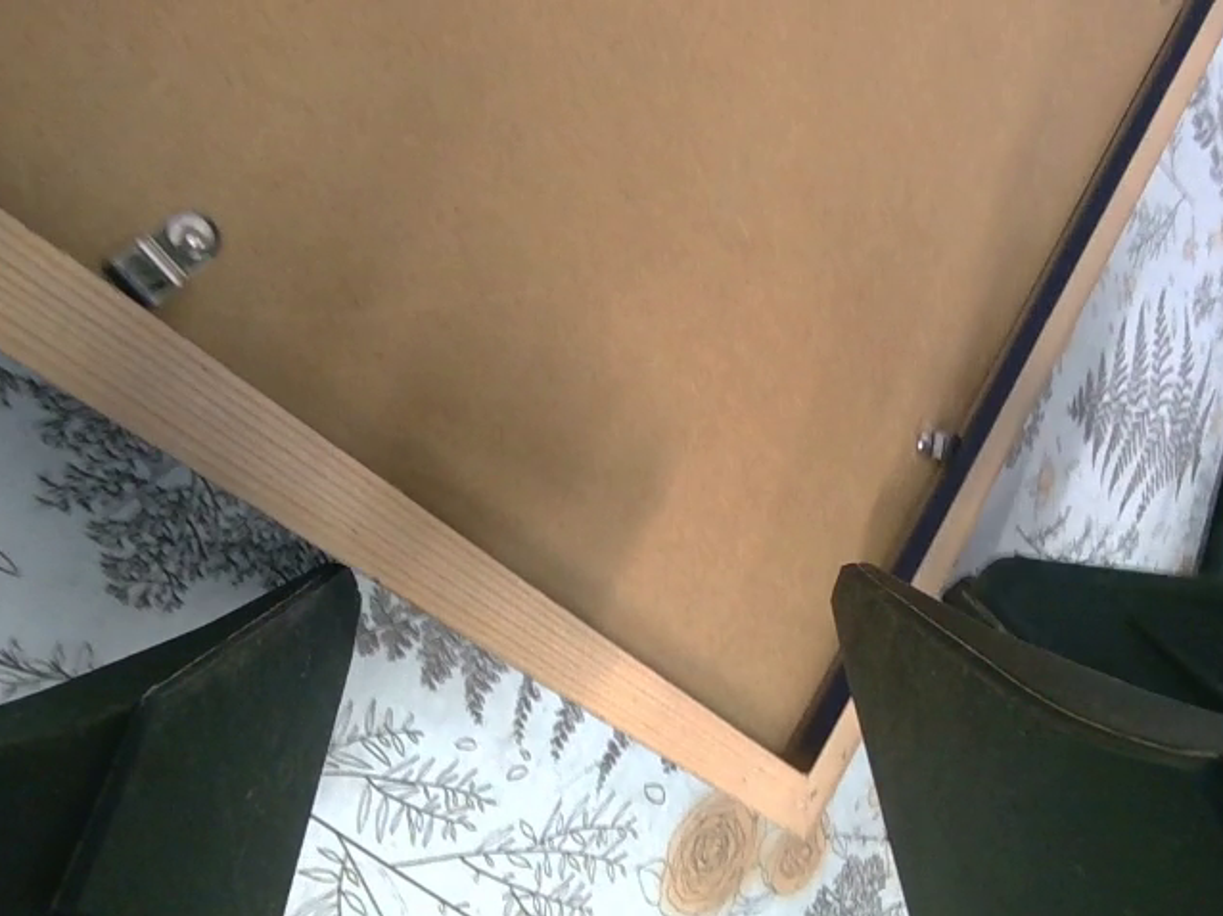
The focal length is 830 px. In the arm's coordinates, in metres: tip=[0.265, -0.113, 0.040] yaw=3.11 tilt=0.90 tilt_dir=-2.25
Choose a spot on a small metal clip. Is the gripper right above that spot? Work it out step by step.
Small metal clip: at (163, 257)
Spot straight below the gripper: (534, 545)
Offset right in the image: about -0.063 m
Offset up in the image: about 0.054 m
Image right, in the arm's axes = (cos(yaw), sin(yaw)) = (cos(3.11), sin(3.11)) = (-1.000, 0.032)
Image up, in the arm's axes = (-sin(yaw), cos(yaw)) = (-0.032, -1.000)
Move = offset right * image right + offset up * image up = -0.063 * (-1.000, 0.032) + 0.054 * (-0.032, -1.000) = (0.061, -0.056) m
Goal = tip + move = (0.265, -0.113) + (0.061, -0.056) = (0.326, -0.169) m
Distance to move = sqrt(0.061^2 + (-0.056)^2) = 0.083 m
Lined up (within 0.02 m)? 0.083 >= 0.02, so no
